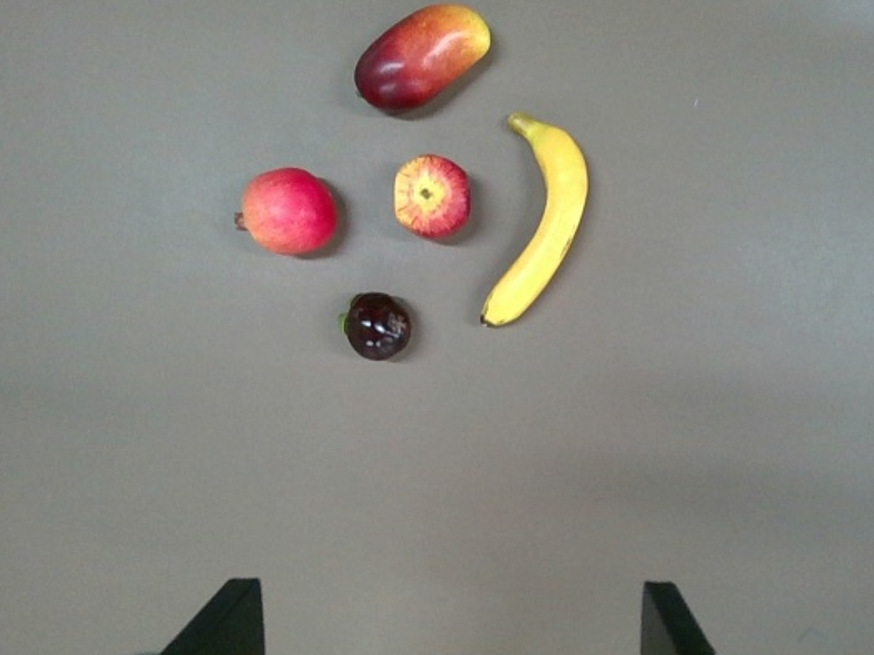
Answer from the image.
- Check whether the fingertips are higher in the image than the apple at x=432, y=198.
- no
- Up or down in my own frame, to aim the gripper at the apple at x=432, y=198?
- up
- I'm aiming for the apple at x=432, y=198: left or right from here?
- left
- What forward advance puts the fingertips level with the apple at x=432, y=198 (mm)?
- about 392 mm
